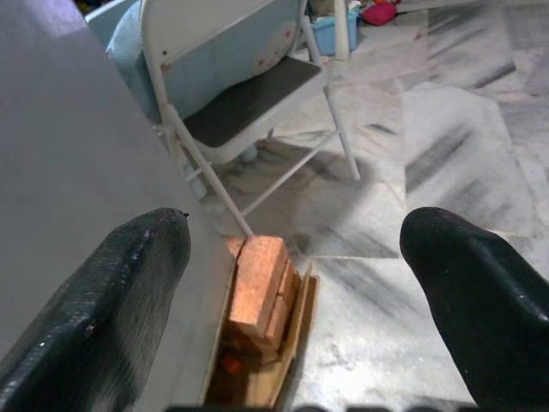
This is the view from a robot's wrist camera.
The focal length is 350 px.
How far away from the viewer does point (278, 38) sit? About 83.3 centimetres from the camera.
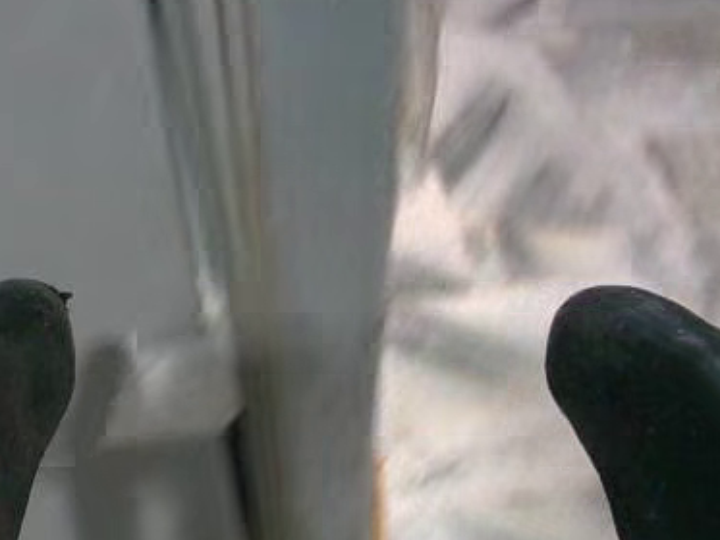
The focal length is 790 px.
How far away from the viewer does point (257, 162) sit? About 13.8 centimetres from the camera.
